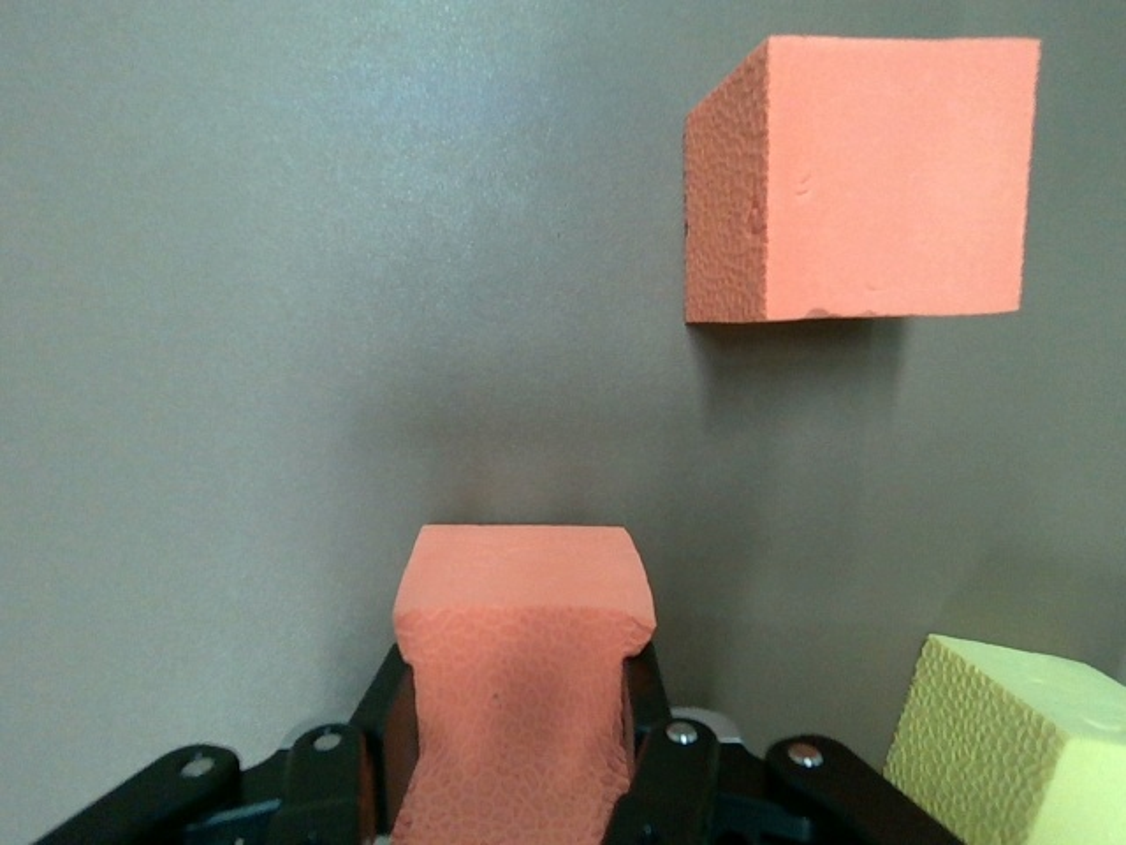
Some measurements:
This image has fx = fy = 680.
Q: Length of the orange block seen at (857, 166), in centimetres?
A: 8.1
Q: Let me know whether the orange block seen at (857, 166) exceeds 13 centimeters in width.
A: no
